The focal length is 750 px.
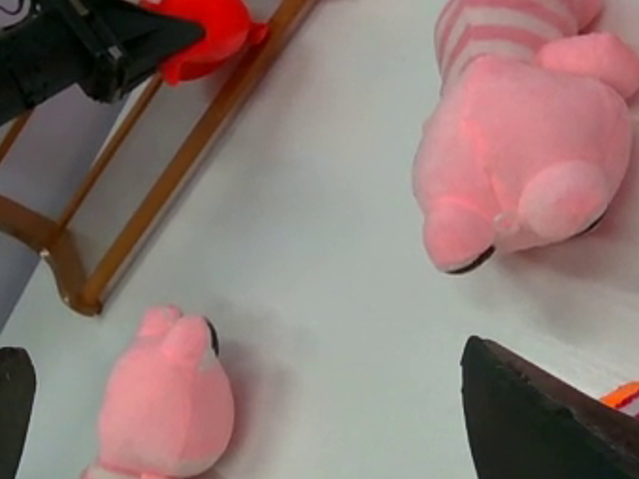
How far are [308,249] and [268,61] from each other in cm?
23.2

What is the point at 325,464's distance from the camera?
44.3 cm

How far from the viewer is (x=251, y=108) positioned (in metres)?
0.69

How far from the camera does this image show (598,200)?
1.068ft

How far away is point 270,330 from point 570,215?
0.26 metres

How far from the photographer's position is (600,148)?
342 millimetres

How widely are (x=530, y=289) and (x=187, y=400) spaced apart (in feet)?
0.72

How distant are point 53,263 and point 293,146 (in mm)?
317

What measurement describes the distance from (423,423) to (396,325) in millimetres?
67

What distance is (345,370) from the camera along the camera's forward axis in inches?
18.32

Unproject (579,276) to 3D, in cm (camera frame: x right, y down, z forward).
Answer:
(13.0, 1.9, 38.1)

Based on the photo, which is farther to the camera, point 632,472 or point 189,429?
point 189,429

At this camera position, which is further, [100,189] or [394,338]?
[100,189]

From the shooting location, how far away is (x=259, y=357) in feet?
1.74

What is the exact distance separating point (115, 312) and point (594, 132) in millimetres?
500

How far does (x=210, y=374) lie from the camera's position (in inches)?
18.72

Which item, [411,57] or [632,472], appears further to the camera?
[411,57]

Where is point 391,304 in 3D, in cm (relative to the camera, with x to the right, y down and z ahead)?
(4.3, 4.0, 46.3)

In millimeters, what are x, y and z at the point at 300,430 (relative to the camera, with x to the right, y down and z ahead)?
(-12, 121, 469)

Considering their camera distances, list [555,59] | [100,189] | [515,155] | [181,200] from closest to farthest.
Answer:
[515,155]
[555,59]
[181,200]
[100,189]

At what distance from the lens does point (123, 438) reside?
1.533ft

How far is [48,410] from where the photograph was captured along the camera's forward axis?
28.56 inches

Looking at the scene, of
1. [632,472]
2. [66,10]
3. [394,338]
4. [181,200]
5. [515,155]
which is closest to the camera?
[632,472]
